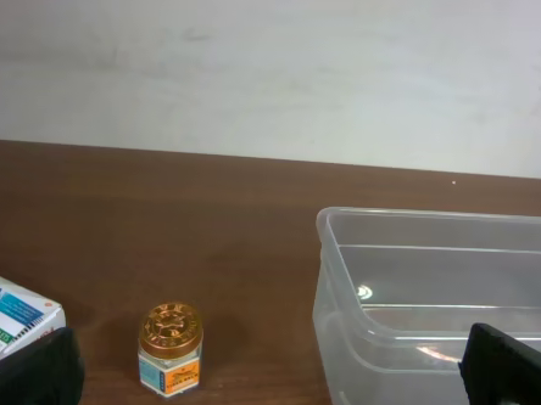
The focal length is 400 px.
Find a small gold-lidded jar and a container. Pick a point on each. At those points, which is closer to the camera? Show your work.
Small gold-lidded jar: at (171, 326), depth ≈ 24.9 cm
Container: at (428, 273), depth ≈ 34.9 cm
Comparison: 24.9 < 34.9
Answer: small gold-lidded jar
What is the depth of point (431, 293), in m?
0.360
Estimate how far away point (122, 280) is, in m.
0.355
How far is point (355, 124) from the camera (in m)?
0.623
